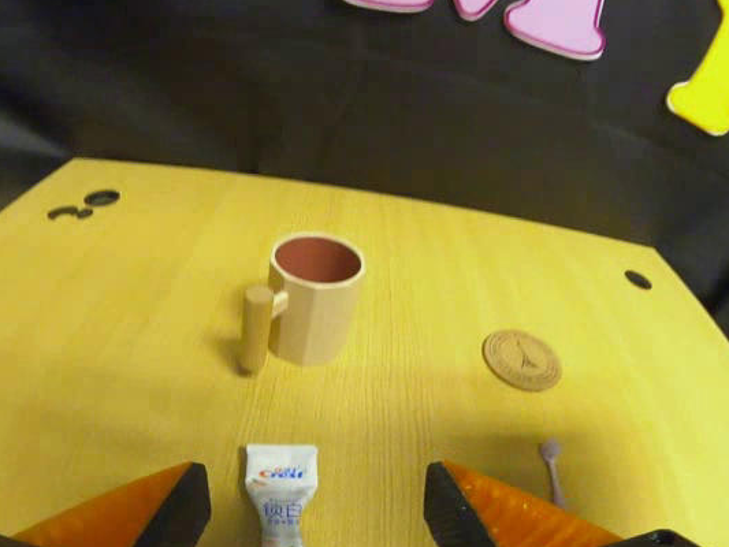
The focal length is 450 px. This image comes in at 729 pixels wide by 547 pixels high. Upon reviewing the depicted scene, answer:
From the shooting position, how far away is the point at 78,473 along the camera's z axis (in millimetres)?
228

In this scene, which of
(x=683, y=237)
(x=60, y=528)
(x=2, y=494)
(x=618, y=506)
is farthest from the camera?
(x=683, y=237)

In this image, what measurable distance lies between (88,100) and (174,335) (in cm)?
44.9

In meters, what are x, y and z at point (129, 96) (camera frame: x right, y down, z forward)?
(-0.328, -0.291, 0.512)

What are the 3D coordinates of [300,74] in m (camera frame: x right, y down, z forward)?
(-0.077, -0.292, 0.507)

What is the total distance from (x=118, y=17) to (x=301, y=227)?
0.42m

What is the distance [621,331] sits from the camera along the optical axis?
1.669ft

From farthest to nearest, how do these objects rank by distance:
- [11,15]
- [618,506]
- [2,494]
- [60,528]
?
1. [11,15]
2. [618,506]
3. [2,494]
4. [60,528]

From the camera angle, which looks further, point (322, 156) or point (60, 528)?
point (322, 156)

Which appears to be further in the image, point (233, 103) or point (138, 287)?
point (233, 103)

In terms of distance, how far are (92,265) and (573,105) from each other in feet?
2.15

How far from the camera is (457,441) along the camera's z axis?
333 mm

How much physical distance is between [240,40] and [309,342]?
42.8 cm

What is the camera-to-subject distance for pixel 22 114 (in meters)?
0.49

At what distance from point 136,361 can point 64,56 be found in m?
0.51

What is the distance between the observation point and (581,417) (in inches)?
14.80

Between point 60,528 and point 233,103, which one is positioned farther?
point 233,103

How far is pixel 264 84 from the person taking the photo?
1.695 ft

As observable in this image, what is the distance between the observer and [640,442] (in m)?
0.36

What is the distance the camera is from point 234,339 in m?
0.37

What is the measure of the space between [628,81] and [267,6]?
495mm

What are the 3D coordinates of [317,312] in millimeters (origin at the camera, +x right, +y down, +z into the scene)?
(-35, 33, 327)

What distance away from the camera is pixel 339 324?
13.68 inches
